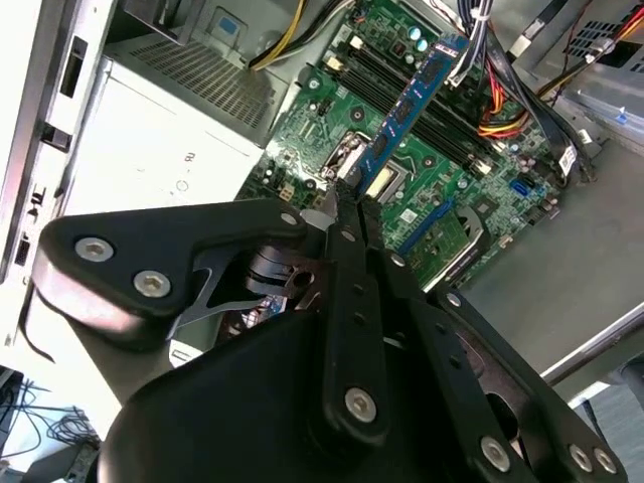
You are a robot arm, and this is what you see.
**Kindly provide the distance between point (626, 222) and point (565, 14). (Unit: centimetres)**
16.0

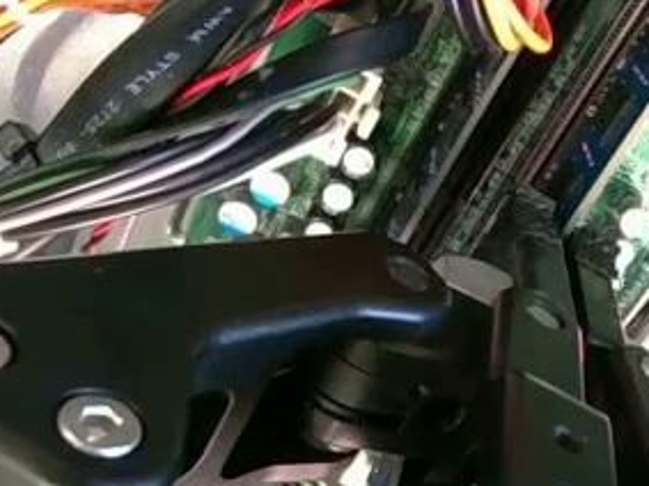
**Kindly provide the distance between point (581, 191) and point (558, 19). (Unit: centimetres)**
3.4

